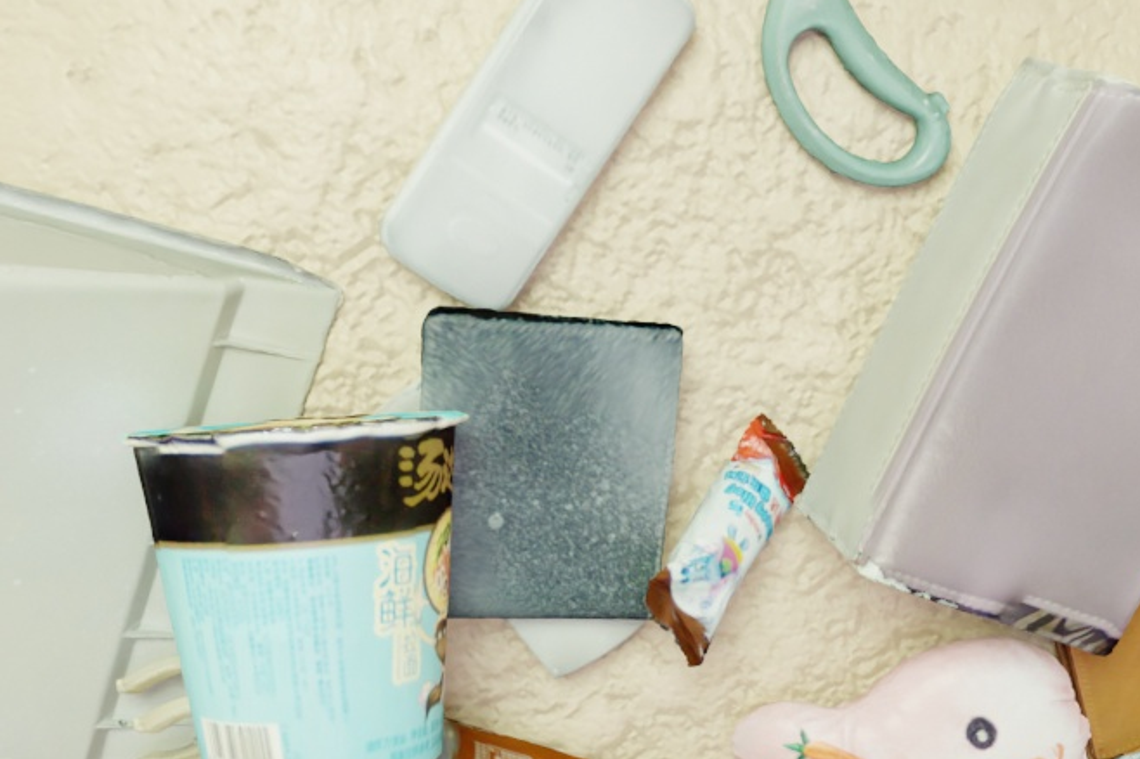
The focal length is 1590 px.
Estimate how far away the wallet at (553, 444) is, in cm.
59.7
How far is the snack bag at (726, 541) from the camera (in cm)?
62.4
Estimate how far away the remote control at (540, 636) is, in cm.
62.2
